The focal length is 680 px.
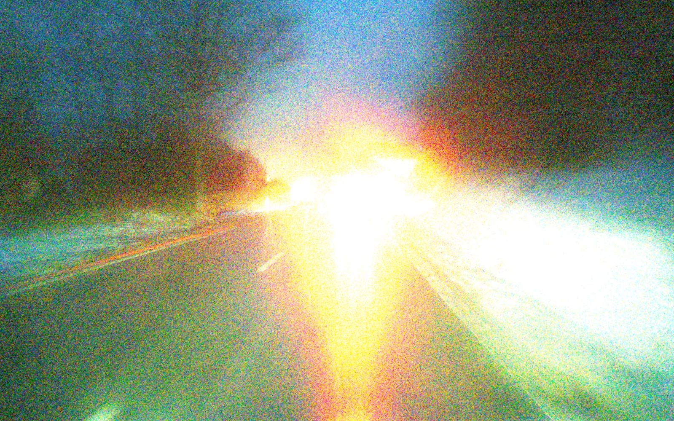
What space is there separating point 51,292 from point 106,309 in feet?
5.21

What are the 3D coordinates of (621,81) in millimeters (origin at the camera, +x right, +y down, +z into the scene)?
(7156, -3090, 17001)

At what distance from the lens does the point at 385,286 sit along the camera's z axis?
36.6 ft

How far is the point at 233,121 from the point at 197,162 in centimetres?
619

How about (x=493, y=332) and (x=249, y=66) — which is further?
(x=249, y=66)

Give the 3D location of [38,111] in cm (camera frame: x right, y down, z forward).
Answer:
(-780, -247, 1777)

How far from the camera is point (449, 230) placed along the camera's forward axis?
2637 centimetres

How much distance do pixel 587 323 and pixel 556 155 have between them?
13.9 metres

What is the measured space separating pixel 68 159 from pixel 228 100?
16.0 metres

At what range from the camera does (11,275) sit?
34.3ft

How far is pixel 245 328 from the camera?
7.36 meters

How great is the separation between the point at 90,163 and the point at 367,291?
52.7 feet

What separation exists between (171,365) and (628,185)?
1055 centimetres

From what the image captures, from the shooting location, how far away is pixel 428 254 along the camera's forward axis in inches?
606

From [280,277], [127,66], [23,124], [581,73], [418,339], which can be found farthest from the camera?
[127,66]

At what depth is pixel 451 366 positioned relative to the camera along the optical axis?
6.13 m

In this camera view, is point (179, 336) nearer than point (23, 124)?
Yes

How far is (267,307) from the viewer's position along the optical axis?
8.86m

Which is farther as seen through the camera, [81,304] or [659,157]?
[659,157]

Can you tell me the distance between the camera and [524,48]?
23657 mm

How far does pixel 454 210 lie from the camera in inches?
1232

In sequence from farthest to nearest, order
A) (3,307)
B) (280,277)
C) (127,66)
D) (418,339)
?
(127,66) → (280,277) → (3,307) → (418,339)

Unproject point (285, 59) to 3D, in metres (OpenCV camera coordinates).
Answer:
(-2.17, -6.11, 28.71)
